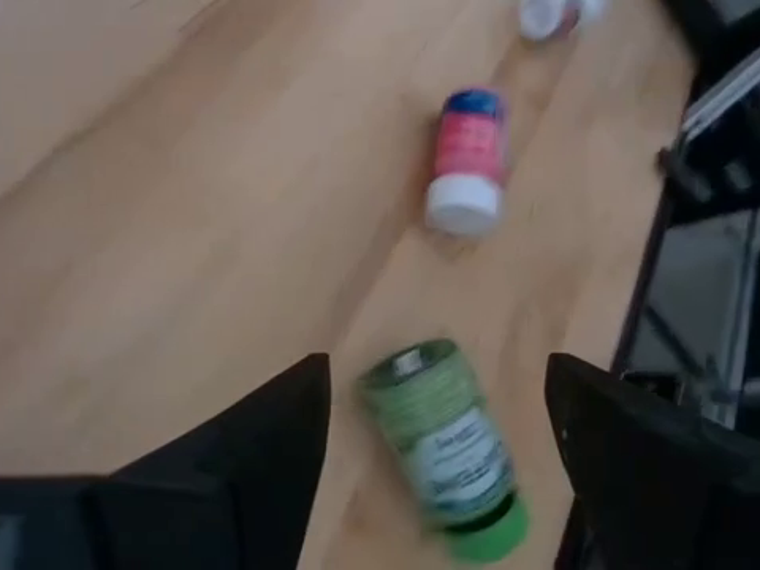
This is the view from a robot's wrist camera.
Input: wrist cam: the green bottle near (442, 448) above or below the jaws' center line, how far
Reply in plain English.
Output: Shift 3 inches down to line up.
Input: What's the range from the camera to the green bottle near (442, 448)? Reply in plain English.
Output: I'd estimate 9 inches.
